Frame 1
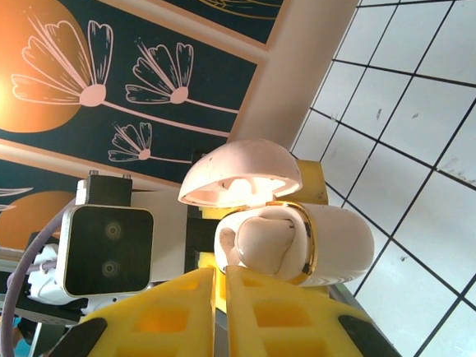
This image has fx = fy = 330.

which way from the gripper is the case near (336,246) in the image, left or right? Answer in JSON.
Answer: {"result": "right"}
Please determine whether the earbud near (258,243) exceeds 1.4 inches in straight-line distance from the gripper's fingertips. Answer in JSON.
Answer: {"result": false}
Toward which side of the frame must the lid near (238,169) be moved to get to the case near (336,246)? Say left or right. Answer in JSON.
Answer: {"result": "right"}
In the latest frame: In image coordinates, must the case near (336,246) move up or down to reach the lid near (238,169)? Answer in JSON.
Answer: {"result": "up"}
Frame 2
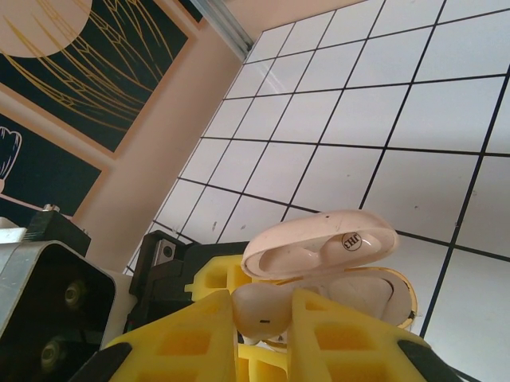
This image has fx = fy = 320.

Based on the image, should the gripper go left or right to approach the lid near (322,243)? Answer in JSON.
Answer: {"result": "right"}
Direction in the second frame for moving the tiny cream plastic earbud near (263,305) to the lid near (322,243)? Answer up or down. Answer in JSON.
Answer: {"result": "up"}
